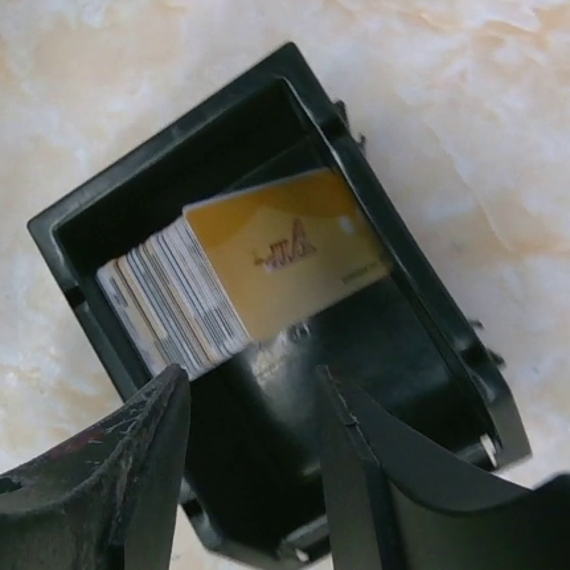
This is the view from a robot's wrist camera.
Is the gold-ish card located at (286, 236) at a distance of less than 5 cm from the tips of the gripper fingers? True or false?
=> False.
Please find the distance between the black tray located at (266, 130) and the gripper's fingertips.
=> ~12.3 cm.
